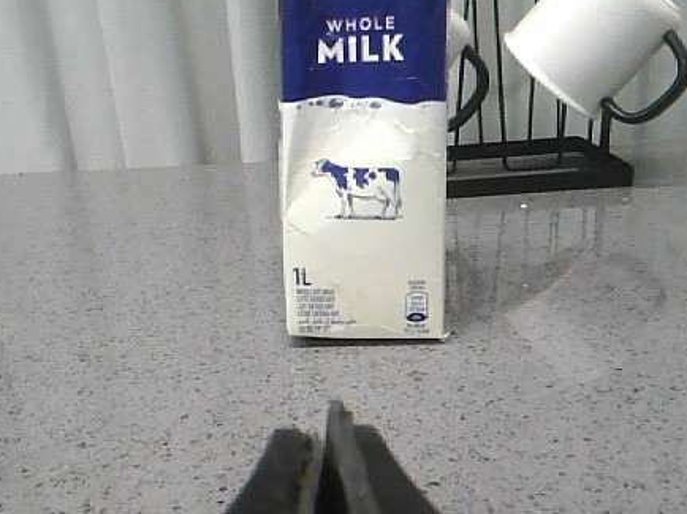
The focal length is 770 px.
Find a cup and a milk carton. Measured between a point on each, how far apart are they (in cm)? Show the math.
Cup: pixel (600, 21), depth ≈ 51.9 cm
Milk carton: pixel (361, 106), depth ≈ 32.7 cm
Gap in the image plane ≈ 19.8 cm
Depth gap = 51.9 − 32.7 = 19.2 cm
Distance = √(gap in the image plane² + depth gap²) = √(19.8² + 19.2²) = 27.6 cm
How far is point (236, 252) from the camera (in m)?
0.52
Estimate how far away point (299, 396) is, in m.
0.33
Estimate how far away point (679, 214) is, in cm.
52.1
